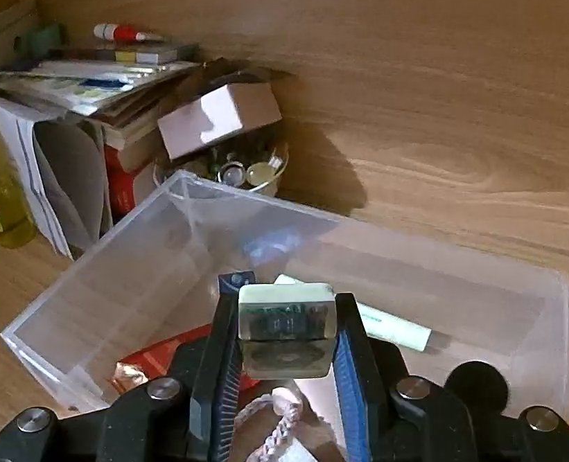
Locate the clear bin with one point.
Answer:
(531, 317)

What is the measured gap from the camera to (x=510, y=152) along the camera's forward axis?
28.7 cm

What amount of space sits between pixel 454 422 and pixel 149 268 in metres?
0.236

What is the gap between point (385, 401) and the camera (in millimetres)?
78

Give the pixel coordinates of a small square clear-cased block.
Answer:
[285,330]

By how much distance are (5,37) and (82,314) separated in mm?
326

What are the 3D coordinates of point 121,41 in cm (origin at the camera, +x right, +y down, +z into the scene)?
(-15.4, -17.7, 35.6)

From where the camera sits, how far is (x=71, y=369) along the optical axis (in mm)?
220

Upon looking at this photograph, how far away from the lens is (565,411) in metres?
0.140

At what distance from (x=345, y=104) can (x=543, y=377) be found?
0.242 metres

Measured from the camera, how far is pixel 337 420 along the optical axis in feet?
0.688

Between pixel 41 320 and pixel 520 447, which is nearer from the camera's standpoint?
pixel 520 447

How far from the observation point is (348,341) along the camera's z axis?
0.099 meters

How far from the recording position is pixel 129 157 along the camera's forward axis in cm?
32.1

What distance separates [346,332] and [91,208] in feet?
0.937

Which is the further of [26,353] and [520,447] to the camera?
[26,353]

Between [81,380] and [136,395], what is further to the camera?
[81,380]

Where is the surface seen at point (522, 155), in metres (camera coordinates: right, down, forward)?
(0.179, -0.054, 0.283)

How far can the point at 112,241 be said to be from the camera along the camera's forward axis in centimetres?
23.7
